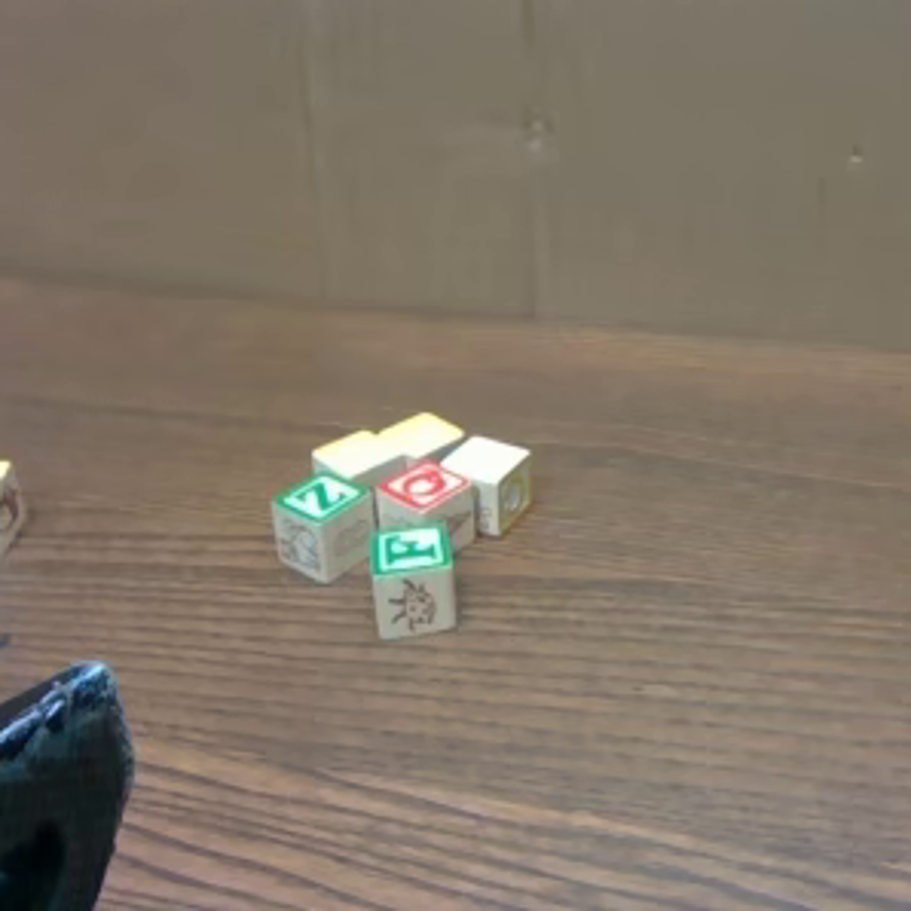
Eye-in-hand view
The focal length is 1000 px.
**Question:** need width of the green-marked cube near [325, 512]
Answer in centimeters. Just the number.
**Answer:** 4.0

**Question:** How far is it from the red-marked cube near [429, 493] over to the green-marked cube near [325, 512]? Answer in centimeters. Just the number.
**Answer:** 4.3

